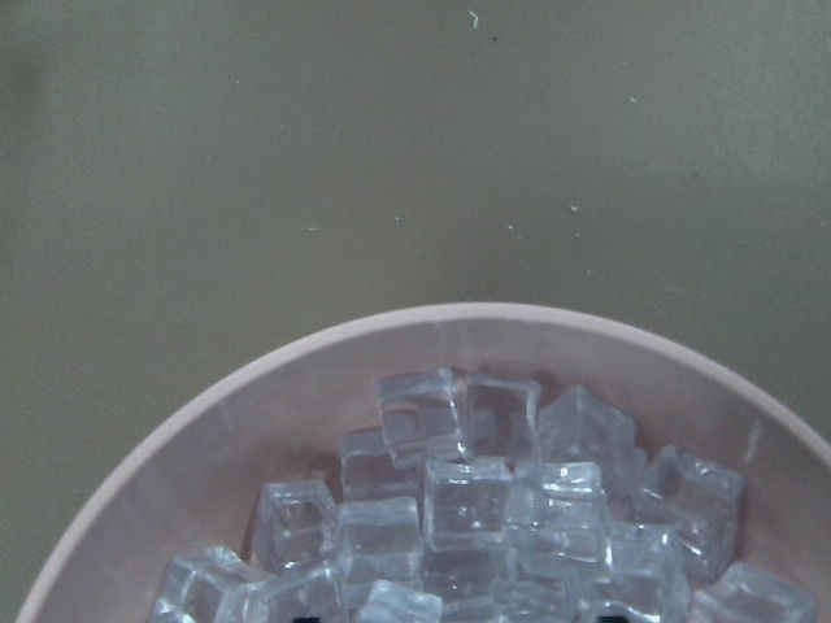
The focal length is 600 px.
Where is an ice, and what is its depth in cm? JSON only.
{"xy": [295, 512], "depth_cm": 18.0}
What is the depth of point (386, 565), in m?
0.16
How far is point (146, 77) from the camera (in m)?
0.24
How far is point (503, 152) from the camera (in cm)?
23.3
